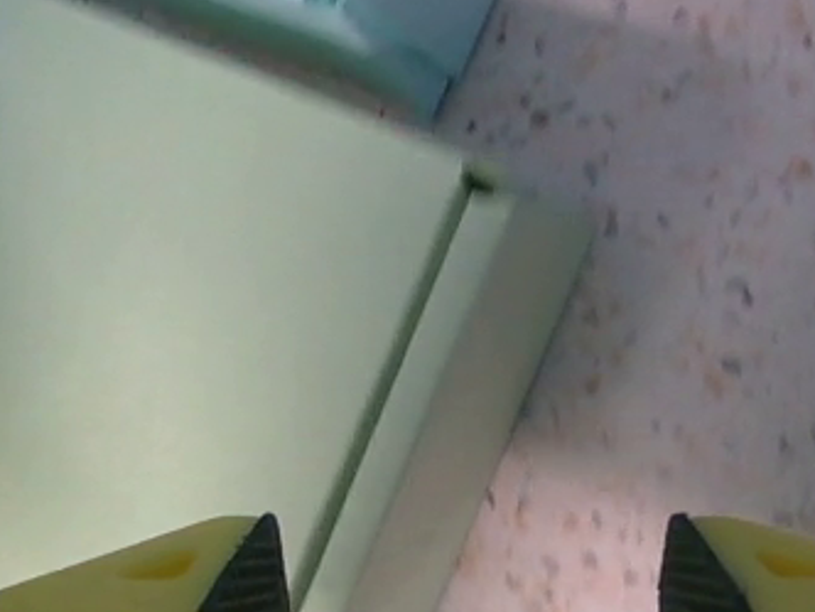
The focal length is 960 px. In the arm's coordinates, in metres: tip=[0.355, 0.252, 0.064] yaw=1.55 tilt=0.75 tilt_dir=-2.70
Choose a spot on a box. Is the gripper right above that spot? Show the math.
Box: at (123, 288)
Where the gripper would land: (611, 506)
Error right in the picture ~ -0.058 m
Error up in the picture ~ 0.031 m
Picture right, in the arm's axes = (cos(yaw), sin(yaw)) = (cos(1.55), sin(1.55)) = (0.021, 1.000)
Picture up, in the arm's axes = (-sin(yaw), cos(yaw)) = (-1.000, 0.021)
Move = error right * picture right + error up * picture up = -0.058 * (0.021, 1.000) + 0.031 * (-1.000, 0.021) = (-0.032, -0.057) m
New position = tip + move = (0.355, 0.252) + (-0.032, -0.057) = (0.323, 0.195) m
Distance to move = sqrt((-0.032)**2 + (-0.057)**2) = 0.065 m
Lined up (within 0.02 m)? 0.065 >= 0.02, so no
